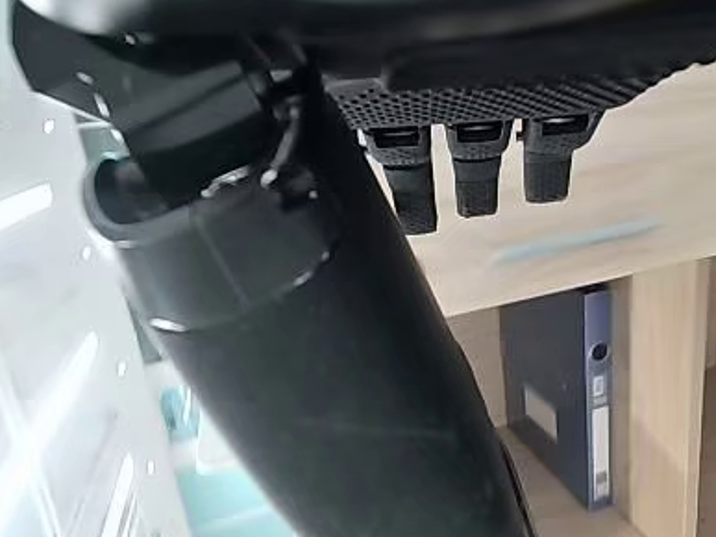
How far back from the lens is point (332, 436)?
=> roughly 6.8 centimeters
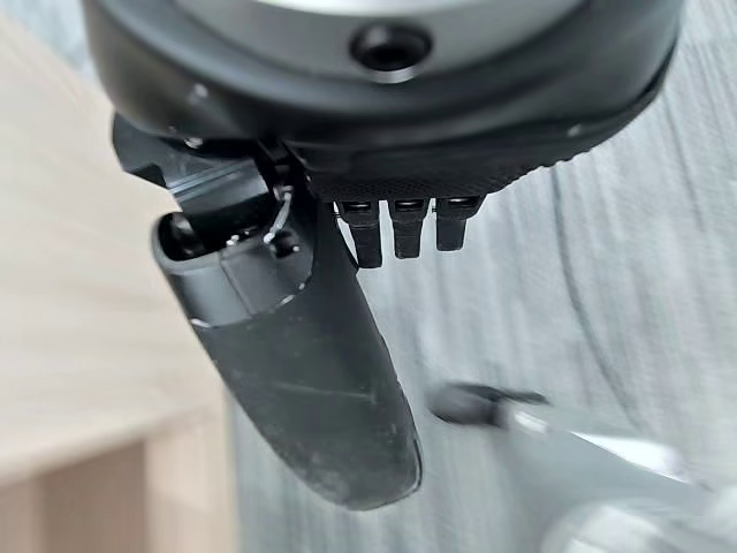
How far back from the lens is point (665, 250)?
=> roughly 55.4 centimeters
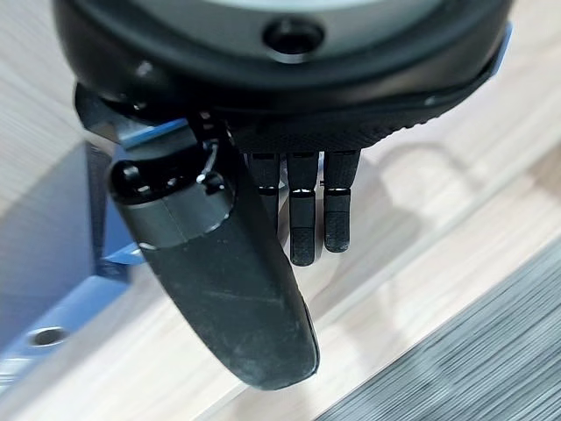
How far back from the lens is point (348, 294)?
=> roughly 14.9 centimeters
